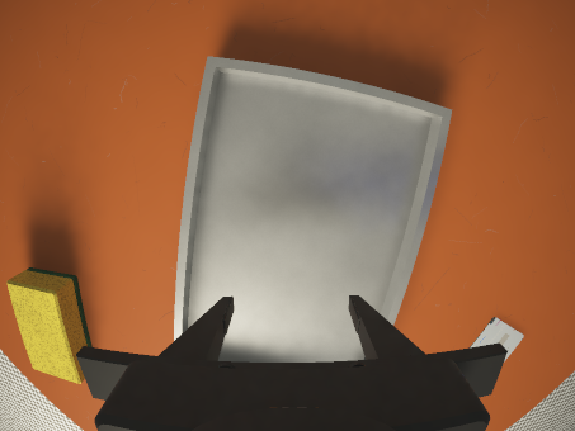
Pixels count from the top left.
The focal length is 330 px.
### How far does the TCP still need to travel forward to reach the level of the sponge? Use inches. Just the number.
2.0

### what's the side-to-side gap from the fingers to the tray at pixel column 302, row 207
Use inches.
0.3 to the right

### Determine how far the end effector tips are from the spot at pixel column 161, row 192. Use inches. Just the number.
5.0

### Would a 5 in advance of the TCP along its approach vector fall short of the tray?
no

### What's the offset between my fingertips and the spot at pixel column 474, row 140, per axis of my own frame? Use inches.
5.0 to the right, 2.9 up and 3.3 forward

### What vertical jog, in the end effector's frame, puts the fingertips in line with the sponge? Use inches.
2.2 down

